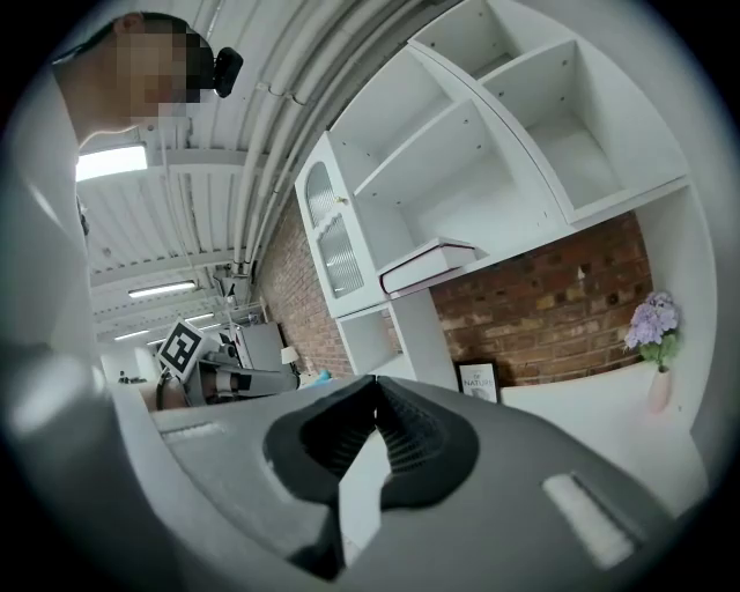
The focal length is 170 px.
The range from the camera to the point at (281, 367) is 82.0in.
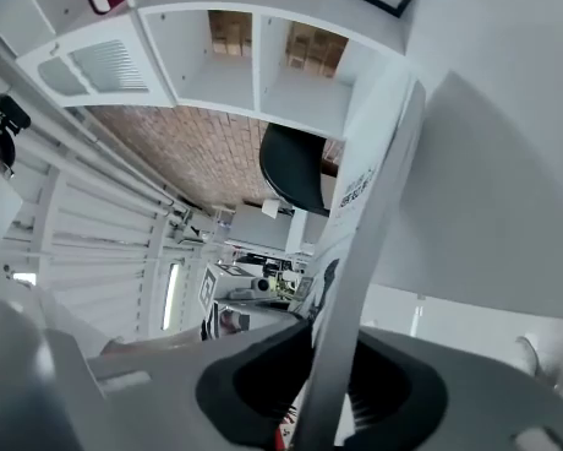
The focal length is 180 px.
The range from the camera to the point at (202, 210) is 147.7in.
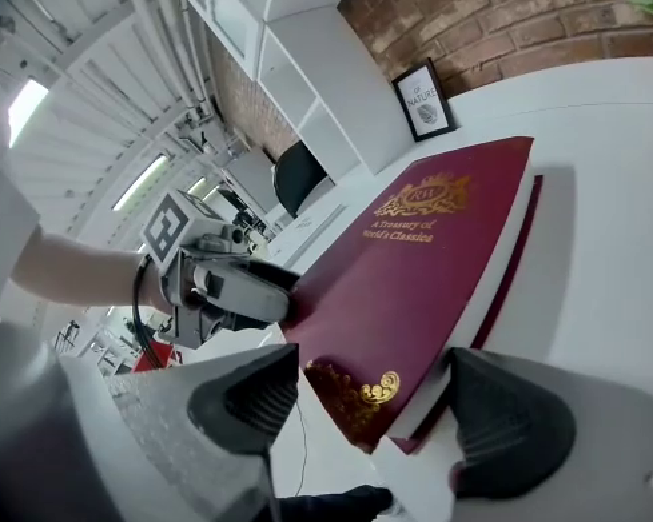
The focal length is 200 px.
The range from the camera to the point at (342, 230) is 15.5in.
